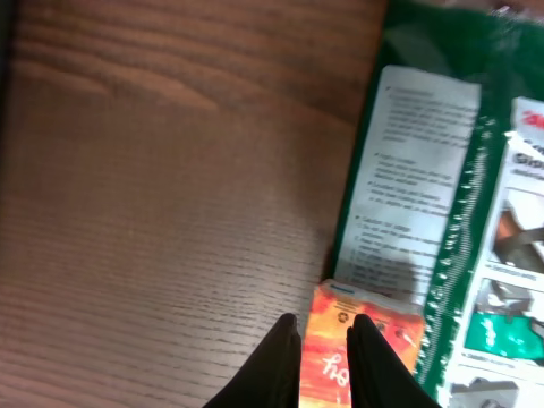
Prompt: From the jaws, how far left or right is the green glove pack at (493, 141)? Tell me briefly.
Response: About 8.9 centimetres to the right, I think.

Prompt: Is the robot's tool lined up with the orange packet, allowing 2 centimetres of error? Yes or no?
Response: no

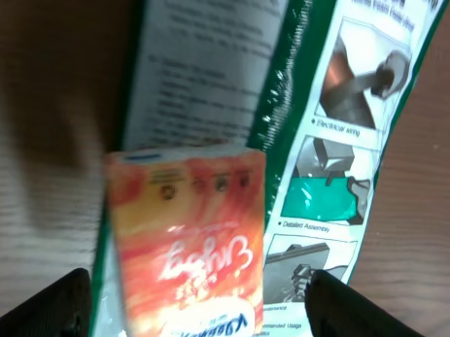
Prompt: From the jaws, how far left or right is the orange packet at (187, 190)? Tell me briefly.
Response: About 0.2 centimetres to the left, I think.

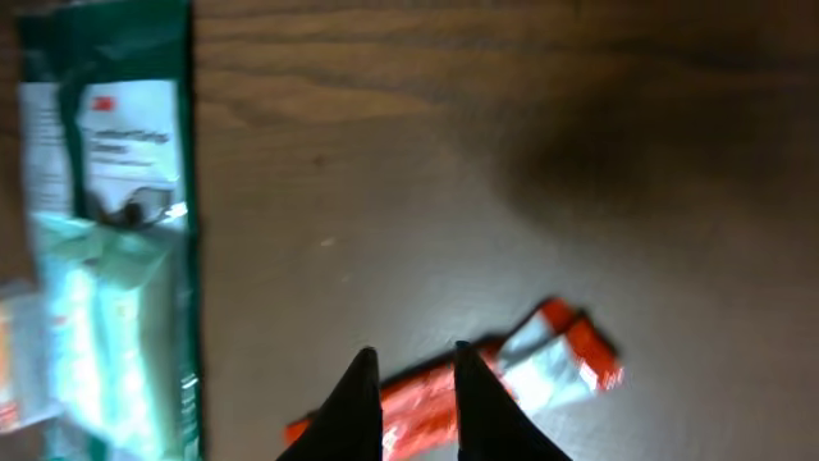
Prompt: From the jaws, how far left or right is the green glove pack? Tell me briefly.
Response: About 15.1 centimetres to the left, I think.

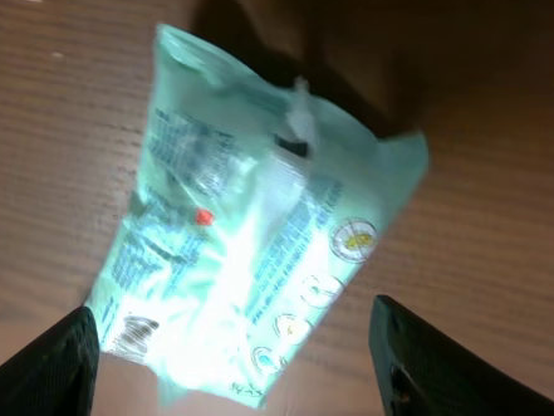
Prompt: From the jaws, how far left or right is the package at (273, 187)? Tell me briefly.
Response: About 1.3 centimetres to the right, I think.

